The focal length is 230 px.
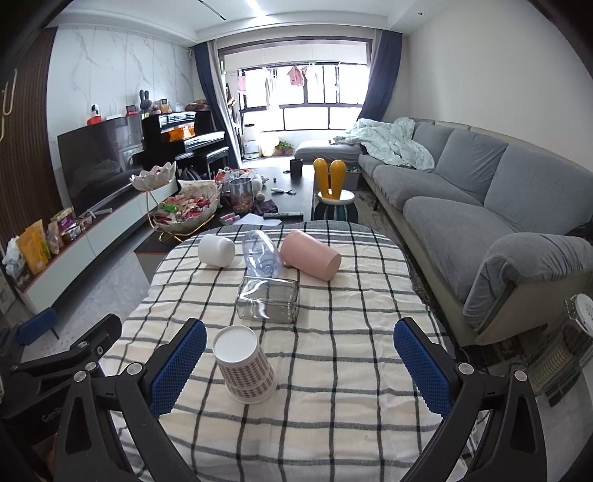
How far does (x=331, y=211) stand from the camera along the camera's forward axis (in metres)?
1.574

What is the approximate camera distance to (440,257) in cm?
74.8

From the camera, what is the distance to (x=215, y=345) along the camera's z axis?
0.224 meters

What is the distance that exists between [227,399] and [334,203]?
1362 mm

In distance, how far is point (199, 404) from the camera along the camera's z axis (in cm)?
23.8

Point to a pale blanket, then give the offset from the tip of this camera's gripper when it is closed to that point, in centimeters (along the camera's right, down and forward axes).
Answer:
(389, 143), offset (91.2, -117.9, 187.7)

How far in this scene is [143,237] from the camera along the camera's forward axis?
1734 millimetres

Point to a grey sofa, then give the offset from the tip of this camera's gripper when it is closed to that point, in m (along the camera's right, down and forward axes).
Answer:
[481, 193], offset (1.207, -0.448, 0.992)

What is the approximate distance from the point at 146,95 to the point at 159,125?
20.09 inches

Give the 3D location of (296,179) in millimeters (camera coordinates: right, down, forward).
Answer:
(-25, -483, 1399)

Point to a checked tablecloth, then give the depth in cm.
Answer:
(334, 370), 28.8 cm

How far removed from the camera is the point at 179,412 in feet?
0.730

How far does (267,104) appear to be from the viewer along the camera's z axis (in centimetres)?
373.2

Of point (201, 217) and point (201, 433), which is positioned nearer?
point (201, 433)

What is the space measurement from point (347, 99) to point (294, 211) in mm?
4176

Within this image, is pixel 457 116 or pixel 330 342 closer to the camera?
pixel 330 342

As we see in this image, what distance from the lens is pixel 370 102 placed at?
2629 mm

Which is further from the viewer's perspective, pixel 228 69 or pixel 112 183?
pixel 228 69

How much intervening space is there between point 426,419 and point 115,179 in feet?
8.336

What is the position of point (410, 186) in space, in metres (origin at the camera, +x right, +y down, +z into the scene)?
(0.657, -0.409, 1.207)
